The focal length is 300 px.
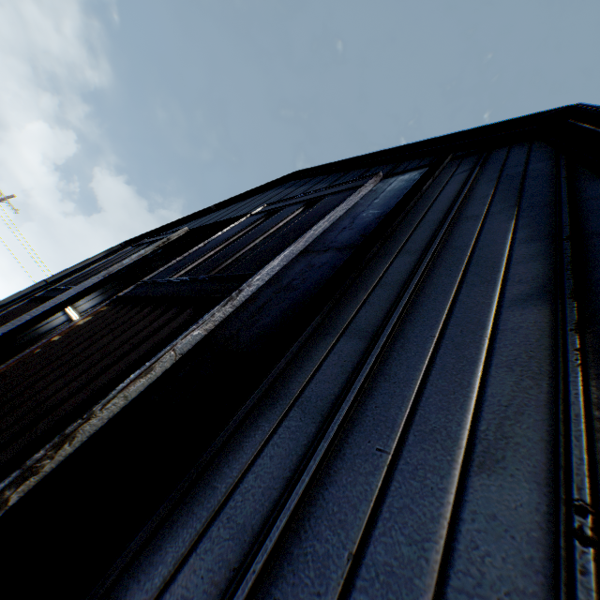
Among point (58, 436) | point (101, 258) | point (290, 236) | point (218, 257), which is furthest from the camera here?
point (101, 258)

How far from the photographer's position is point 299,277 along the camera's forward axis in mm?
4633

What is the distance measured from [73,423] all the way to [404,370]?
325 cm

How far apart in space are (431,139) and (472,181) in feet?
14.4

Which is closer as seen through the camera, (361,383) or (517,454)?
(517,454)

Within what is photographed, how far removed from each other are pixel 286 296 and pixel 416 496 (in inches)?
116

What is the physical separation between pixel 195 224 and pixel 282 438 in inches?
638

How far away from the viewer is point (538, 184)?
14.1ft

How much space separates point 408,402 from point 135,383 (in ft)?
9.77

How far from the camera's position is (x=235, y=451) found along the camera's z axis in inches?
89.6

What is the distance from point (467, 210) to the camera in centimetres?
445

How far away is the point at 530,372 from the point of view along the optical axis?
6.32ft

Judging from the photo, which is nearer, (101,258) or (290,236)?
(290,236)

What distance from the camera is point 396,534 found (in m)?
1.47

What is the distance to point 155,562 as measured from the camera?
1.79m

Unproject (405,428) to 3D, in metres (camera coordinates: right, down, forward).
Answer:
(0.68, 0.83, 1.92)

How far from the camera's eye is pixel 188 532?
73.9 inches

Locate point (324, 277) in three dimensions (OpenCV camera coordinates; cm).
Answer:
(35, -33, 429)

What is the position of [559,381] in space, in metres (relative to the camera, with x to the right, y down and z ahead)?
(1.57, 0.49, 1.81)

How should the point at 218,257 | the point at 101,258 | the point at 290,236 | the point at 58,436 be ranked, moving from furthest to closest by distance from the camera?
the point at 101,258
the point at 218,257
the point at 290,236
the point at 58,436

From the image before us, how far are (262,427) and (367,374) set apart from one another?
0.94m

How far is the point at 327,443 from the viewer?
6.68 ft
